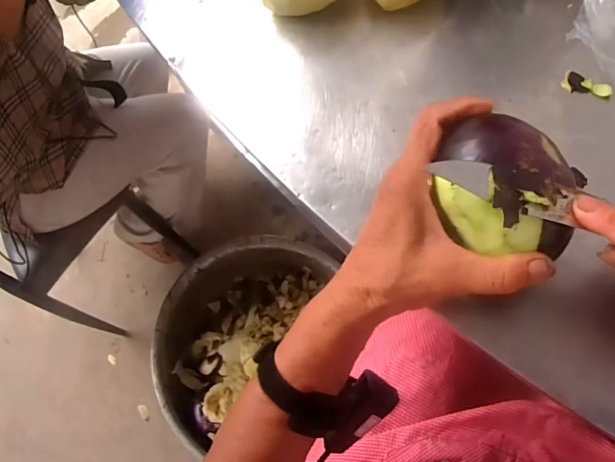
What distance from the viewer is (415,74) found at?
37.2cm

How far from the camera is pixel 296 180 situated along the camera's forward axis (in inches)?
14.13

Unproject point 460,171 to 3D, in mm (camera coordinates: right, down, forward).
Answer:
(73, -29, 212)

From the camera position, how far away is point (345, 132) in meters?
0.363

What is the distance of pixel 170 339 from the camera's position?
42.71 inches

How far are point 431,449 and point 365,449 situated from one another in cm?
6.5

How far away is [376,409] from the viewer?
335 mm

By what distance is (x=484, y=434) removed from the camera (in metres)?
0.433

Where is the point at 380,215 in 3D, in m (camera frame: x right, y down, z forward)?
(0.041, -0.009, 0.259)

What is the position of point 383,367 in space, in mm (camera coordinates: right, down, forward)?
(73, 146, 482)

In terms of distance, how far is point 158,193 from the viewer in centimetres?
100.9

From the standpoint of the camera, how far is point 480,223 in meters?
0.227

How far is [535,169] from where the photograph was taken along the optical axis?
214mm
